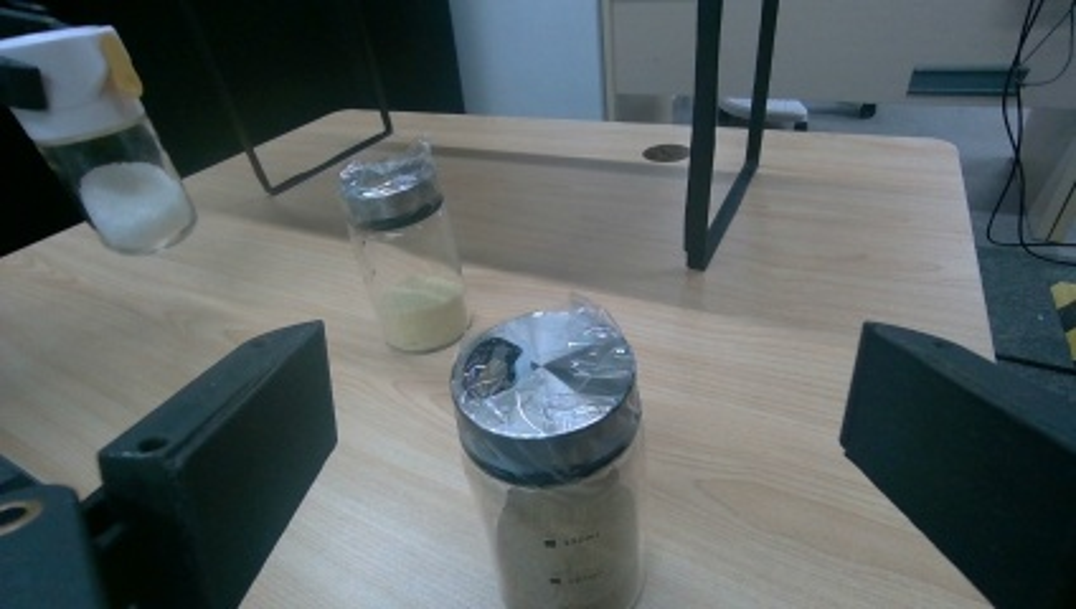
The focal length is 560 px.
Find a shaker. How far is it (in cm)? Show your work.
Position in the image: (107, 140)
Edge pixels: (45, 160), (145, 116)
Size in the image = √((145 − 45)² + (160 − 116)²) = 109 px
Actual size ≈ 8.3 cm
Depth = focal length × actual size / size in the image = 560 × 8.3 / 109 = 42.6 cm
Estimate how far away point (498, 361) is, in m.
0.203
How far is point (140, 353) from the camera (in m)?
0.457
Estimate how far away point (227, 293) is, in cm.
52.3
